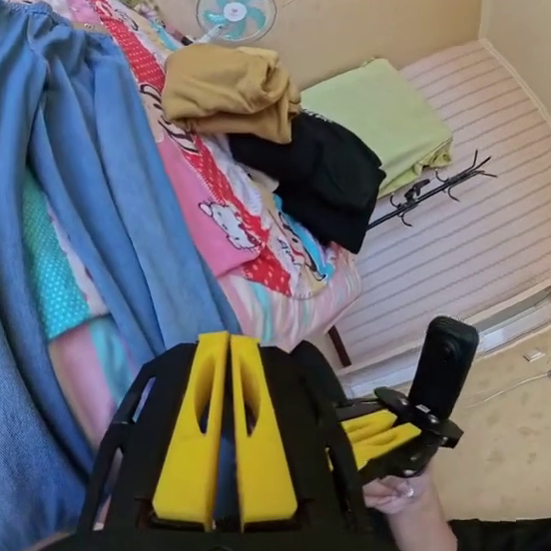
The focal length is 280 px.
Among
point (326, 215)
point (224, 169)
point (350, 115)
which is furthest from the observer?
point (350, 115)

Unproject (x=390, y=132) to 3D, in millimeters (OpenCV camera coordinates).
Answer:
(919, -1158, 2059)

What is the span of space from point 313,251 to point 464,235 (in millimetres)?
2040

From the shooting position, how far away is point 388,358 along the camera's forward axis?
1.973m

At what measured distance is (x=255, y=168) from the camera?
68.1cm

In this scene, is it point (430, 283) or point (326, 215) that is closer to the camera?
point (326, 215)

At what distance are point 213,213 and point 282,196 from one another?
1.480 feet

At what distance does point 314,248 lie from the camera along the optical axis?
2.718 feet

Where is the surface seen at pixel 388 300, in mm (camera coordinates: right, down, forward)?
(1106, 209, 2663)

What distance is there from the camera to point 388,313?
2671mm

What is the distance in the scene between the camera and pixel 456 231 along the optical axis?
7.212 feet

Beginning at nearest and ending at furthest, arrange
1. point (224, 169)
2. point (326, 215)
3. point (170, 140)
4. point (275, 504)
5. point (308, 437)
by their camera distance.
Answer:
point (275, 504) < point (308, 437) < point (170, 140) < point (224, 169) < point (326, 215)

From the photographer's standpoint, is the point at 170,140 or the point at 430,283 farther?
the point at 430,283

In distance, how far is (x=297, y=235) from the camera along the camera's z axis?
31.41 inches

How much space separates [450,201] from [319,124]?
196.5 centimetres

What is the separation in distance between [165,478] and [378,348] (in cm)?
299.3

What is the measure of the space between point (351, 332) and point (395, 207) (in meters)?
1.340

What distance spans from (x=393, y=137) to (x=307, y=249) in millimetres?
1840

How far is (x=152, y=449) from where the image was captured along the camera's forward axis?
61 mm

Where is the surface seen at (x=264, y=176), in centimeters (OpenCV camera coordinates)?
(-2.4, -25.6, 71.9)

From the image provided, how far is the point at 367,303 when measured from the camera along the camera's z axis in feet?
9.143

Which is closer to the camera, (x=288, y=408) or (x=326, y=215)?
(x=288, y=408)

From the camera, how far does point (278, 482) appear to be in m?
0.058
